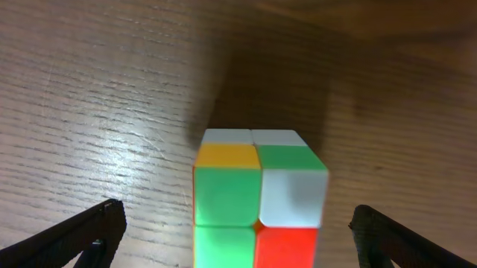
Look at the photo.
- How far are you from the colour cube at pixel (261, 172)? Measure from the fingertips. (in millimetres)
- 24 mm.
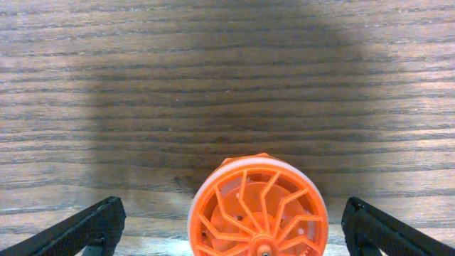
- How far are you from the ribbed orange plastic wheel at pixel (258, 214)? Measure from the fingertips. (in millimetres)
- 17 mm.
